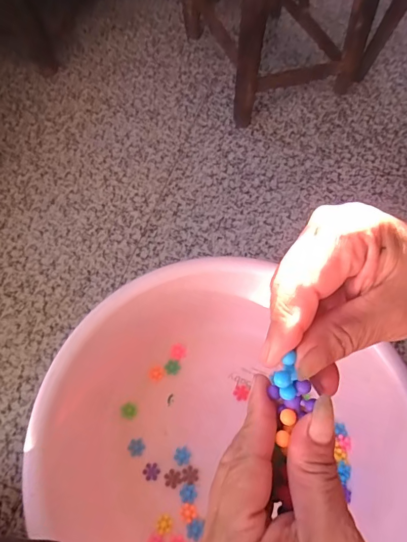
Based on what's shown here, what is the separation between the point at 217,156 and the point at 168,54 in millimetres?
365

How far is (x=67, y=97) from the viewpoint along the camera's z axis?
3.147 ft

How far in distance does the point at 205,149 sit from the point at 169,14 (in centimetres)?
51.3

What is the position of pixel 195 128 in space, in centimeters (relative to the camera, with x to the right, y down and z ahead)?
(-1.9, -33.2, 90.9)

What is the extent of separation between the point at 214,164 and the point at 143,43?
45.5 cm

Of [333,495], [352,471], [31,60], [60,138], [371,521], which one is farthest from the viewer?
[31,60]

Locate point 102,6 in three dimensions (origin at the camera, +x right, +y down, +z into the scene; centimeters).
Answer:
(-28.6, -75.0, 110.9)

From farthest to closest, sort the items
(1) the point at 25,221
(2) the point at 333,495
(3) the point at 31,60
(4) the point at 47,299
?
(3) the point at 31,60, (1) the point at 25,221, (4) the point at 47,299, (2) the point at 333,495

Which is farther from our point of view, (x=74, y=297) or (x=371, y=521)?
(x=74, y=297)

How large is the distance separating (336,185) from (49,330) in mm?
654

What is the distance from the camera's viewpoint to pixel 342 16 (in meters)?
1.067

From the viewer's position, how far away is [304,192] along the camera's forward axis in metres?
0.838

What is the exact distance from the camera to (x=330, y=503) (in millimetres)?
162

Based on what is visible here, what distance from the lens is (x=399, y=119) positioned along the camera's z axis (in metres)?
0.923

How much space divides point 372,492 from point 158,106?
2.892 feet

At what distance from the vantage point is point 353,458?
1.970ft

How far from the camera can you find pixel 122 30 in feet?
3.508

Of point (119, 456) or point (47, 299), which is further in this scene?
point (47, 299)

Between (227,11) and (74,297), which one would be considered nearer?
(74,297)

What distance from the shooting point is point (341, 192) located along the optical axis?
84.4 cm

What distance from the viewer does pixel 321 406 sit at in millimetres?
174

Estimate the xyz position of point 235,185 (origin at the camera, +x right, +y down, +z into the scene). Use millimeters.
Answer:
(68, -185, 843)

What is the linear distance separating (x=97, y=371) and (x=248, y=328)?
25.8 centimetres
